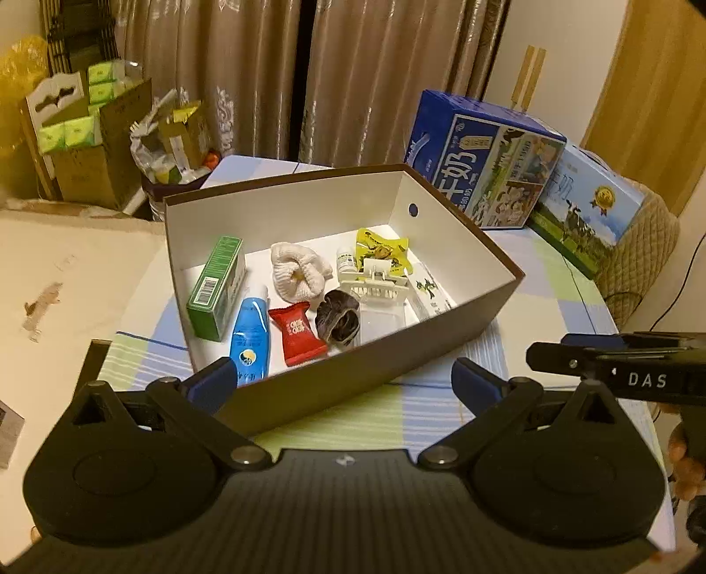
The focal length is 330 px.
Who is nearer to the camera, the small bottle at (347,263) or the red sachet at (298,331)?
The red sachet.
Measure how far the spot at pixel (417,69) and the green carton at (216,287) are from each other.
Approximately 138.1 centimetres.
distance camera the box at (353,375)
Approximately 27.7 centimetres.
Looking at this photo, what's the depth of the green carton at (216,287)?
Approximately 33.0 centimetres.
What depth would a depth sensor at the camera report for the blue tube at (250,338)?
Approximately 34.4 centimetres.
Let me know the depth of the yellow packet at (382,250).
Approximately 47.0 centimetres.
